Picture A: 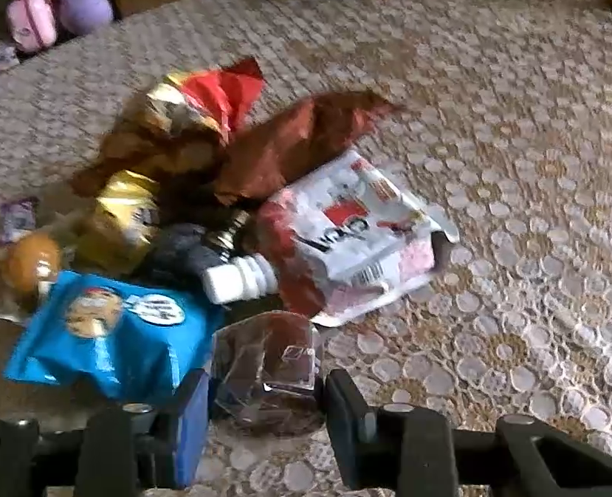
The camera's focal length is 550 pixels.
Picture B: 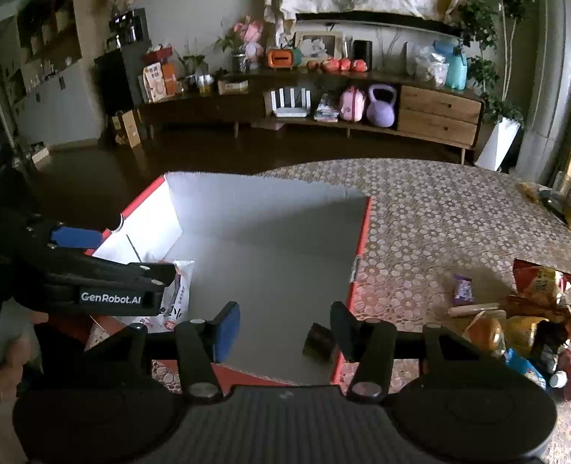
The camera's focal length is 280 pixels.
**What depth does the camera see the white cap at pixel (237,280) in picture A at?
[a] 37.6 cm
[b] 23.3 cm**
[b]

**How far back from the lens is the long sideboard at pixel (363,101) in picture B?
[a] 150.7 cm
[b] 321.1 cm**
[a]

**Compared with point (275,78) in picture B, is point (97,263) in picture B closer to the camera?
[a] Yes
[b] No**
[a]

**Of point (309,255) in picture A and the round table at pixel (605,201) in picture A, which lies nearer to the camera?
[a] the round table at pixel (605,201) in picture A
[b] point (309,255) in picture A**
[b]

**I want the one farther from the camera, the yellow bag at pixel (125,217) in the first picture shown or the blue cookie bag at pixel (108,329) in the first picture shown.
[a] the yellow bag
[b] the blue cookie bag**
[a]

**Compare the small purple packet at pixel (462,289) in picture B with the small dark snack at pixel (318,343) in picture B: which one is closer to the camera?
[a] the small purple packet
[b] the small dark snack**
[b]

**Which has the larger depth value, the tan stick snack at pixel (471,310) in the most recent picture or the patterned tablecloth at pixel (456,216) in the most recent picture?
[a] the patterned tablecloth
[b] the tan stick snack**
[a]

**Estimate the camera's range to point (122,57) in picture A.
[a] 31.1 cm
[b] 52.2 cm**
[b]

